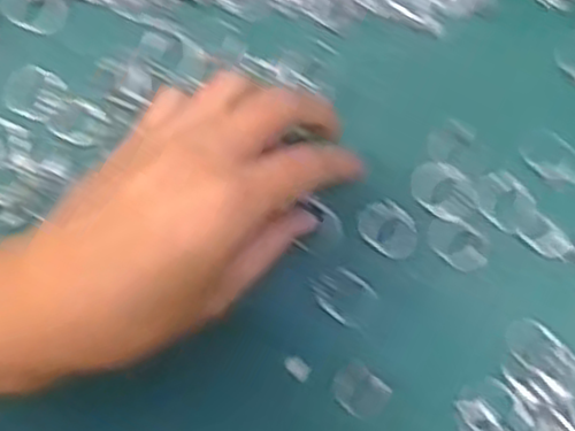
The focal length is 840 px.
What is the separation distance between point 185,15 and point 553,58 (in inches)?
6.64

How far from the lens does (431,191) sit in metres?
0.367

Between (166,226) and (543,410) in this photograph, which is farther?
(543,410)

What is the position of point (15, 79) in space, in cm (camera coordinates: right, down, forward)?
(-11.9, -5.9, 36.9)

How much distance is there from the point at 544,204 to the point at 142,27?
19.5 centimetres

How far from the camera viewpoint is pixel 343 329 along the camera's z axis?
0.351 m

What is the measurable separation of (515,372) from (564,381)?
0.020 metres

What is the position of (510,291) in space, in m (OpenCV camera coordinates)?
(0.095, 0.032, 0.358)

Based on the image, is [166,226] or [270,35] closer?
[166,226]

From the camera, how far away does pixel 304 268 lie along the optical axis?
0.352 meters

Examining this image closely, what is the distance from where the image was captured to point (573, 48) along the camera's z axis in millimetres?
383

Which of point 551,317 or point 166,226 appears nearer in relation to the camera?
point 166,226

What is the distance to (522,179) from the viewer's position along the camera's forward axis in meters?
0.369

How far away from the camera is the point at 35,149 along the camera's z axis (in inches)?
14.14

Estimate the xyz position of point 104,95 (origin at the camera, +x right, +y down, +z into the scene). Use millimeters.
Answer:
(-80, -52, 366)

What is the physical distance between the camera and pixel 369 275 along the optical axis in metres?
0.356

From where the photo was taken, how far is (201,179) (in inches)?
10.69

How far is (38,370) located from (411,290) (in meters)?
0.160

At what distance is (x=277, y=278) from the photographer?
0.349 meters

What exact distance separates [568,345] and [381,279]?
8.3 centimetres

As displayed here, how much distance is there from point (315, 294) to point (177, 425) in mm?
78
